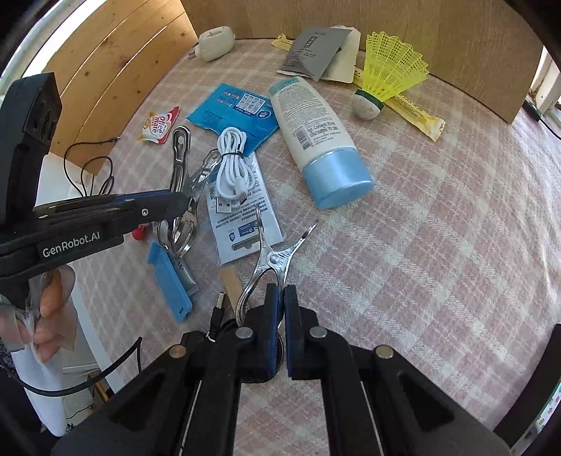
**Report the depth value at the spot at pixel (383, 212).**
Looks like 14.4 centimetres.

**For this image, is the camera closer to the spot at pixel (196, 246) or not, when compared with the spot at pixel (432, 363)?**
no

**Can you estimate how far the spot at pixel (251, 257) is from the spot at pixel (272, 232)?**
About 2.8 centimetres.

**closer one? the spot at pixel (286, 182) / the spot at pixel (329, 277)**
The spot at pixel (329, 277), I think.

